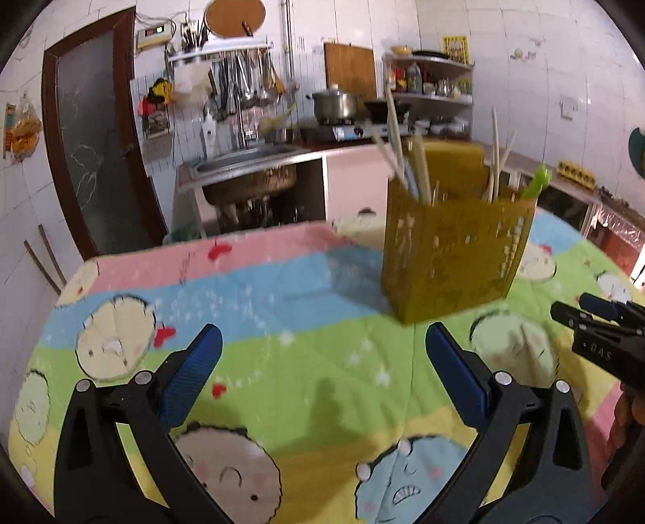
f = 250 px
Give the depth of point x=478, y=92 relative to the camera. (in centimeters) 137.3 cm
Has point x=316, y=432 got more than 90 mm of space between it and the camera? Yes
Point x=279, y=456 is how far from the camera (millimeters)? 136 mm
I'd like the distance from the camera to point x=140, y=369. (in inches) 7.3 in
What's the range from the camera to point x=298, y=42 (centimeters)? 113.5 cm
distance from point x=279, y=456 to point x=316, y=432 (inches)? 1.4 in
